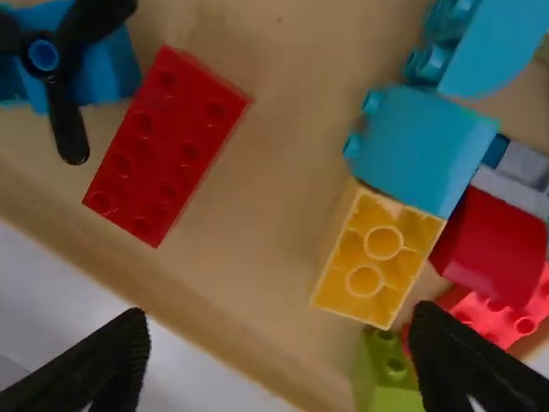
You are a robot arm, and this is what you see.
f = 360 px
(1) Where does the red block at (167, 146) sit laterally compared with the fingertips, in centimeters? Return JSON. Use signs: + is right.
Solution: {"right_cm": -3.8}
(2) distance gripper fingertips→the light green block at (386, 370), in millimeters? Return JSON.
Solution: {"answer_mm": 79}
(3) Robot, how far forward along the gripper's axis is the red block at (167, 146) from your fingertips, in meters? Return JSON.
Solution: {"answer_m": 0.048}
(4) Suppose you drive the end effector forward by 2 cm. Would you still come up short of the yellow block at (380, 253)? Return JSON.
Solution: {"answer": true}
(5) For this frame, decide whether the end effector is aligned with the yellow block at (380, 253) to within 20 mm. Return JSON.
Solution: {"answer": false}
